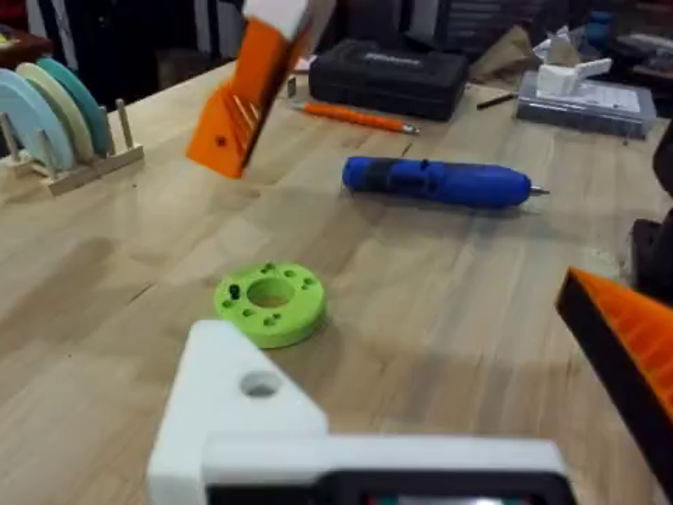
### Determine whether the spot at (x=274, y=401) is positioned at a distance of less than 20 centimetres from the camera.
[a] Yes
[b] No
a

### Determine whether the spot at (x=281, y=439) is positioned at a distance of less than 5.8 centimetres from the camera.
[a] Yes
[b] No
b

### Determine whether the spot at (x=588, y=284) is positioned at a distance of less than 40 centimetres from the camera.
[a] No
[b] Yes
b

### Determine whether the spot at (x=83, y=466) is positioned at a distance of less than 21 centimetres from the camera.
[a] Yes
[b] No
b

